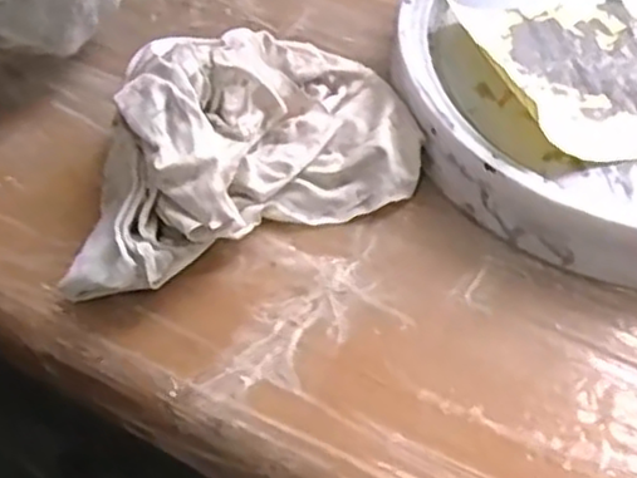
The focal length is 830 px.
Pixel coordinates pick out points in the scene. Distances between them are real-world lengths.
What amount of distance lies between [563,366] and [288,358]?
0.120m

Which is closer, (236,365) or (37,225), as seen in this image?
(236,365)

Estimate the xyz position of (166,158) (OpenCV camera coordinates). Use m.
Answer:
(-0.067, -0.036, 0.373)

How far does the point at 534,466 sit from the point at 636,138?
0.174 meters

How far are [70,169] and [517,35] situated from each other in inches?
10.06

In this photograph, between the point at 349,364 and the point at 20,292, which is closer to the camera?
the point at 349,364

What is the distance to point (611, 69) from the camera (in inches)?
17.06

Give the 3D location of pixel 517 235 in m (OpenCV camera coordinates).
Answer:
(0.094, -0.002, 0.390)

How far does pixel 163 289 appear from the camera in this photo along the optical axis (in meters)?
0.394

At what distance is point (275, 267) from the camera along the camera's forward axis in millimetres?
398

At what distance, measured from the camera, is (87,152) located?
467mm

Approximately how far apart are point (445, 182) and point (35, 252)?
0.683 ft

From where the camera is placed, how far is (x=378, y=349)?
1.199 feet

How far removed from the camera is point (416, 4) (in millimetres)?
464

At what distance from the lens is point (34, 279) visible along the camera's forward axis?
0.411 metres

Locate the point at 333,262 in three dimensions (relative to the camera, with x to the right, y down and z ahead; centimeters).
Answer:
(0.7, 1.1, 39.6)

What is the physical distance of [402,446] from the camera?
0.336 m

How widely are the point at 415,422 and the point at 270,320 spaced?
83 millimetres

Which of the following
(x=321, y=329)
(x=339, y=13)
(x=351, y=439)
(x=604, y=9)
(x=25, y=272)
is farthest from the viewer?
(x=339, y=13)

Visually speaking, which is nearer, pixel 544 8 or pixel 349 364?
pixel 349 364

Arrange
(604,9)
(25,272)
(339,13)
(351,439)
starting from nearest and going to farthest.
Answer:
(351,439) → (25,272) → (604,9) → (339,13)

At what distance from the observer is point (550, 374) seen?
35.2cm

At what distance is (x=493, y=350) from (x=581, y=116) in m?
0.136
